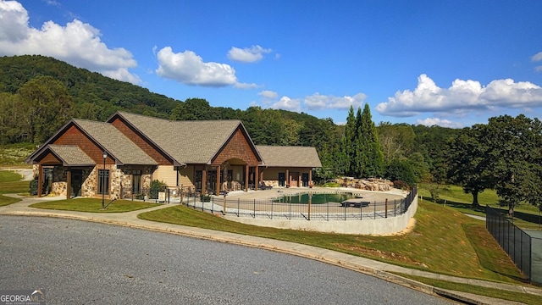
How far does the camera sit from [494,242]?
1271 inches

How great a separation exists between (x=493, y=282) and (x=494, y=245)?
20.1m

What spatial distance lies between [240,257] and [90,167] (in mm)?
20731

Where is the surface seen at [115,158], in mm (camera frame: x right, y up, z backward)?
(-11929, -423, -28484)

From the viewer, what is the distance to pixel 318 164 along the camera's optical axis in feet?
175

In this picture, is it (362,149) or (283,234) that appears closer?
(283,234)

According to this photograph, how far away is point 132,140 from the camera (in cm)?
3369

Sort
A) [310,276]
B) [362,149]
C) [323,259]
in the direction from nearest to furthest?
[310,276], [323,259], [362,149]

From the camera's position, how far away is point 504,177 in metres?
47.1

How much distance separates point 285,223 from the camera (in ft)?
80.1

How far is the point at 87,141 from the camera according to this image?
30.0m

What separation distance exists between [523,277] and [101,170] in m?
29.7

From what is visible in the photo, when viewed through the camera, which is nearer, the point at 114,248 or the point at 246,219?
the point at 114,248

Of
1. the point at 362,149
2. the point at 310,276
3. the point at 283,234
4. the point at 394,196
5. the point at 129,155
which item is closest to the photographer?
the point at 310,276

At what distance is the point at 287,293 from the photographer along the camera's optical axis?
1020cm

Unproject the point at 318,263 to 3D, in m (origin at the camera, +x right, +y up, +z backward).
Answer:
(1.80, -4.19, -13.95)

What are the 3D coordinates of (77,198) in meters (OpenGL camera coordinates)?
(-14.40, -3.43, -27.61)

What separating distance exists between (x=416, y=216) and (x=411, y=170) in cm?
2326

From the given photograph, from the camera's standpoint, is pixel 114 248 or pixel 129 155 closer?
pixel 114 248

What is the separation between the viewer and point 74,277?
10281 mm

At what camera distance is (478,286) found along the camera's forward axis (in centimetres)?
1295

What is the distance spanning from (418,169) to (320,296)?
225 ft

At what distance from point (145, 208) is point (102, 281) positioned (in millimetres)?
14845
